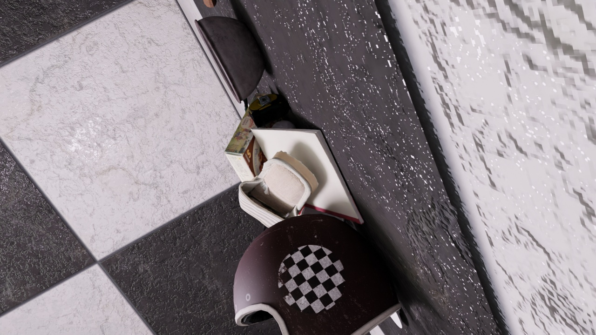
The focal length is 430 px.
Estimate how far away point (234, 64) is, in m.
0.652
